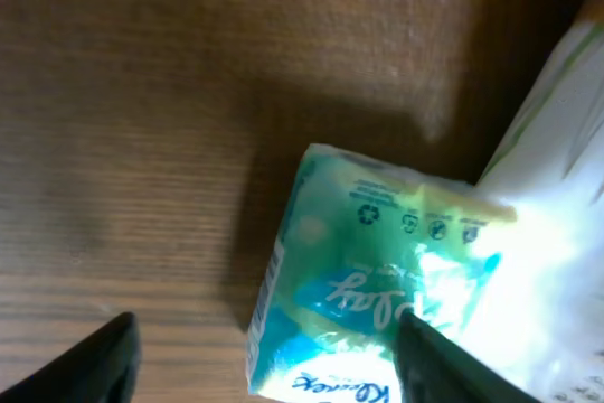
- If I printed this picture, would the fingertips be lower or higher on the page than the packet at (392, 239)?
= lower
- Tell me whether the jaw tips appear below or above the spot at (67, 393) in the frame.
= above
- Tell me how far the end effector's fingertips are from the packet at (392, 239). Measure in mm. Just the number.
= 42
